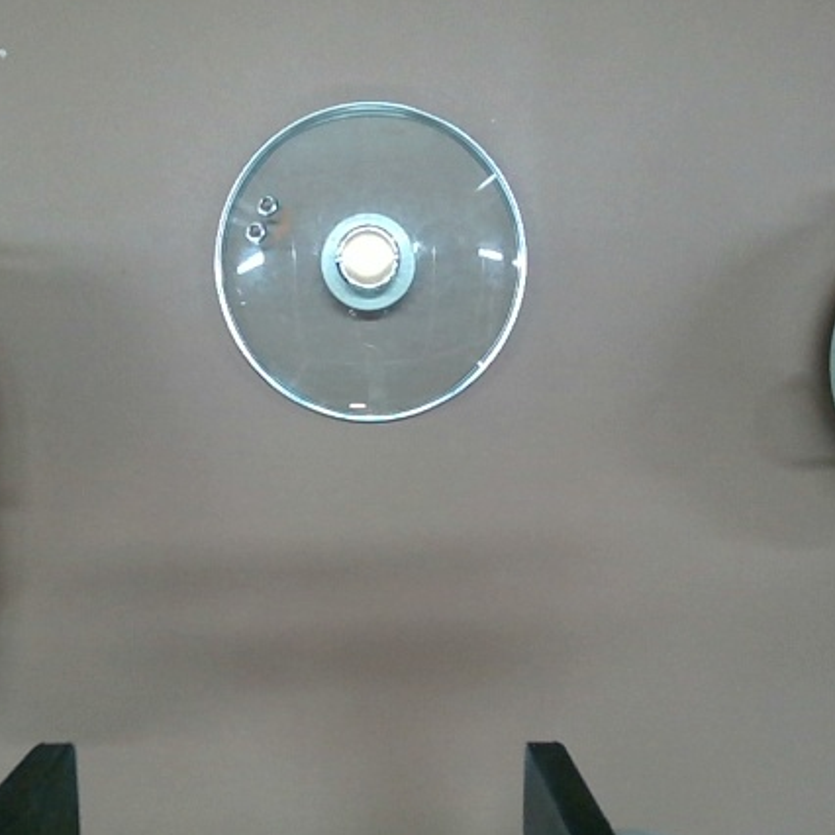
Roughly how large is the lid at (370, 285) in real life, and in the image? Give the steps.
True size ≈ 24.0 cm
Opposite edges: (370, 102), (370, 420)
Size in the image = 420 - 102 = 318 px
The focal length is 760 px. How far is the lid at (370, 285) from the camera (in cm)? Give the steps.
Distance from the camera = focal length × true size / size in the image = 760 × 24.0 / 318 = 57.4 cm
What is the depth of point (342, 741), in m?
0.647
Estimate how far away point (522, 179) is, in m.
0.577
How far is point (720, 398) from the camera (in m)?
0.599
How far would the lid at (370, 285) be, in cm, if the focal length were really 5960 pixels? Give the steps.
Distance from the camera = focal length × true size / size in the image = 5960 × 24.0 / 318 = 449.8 cm
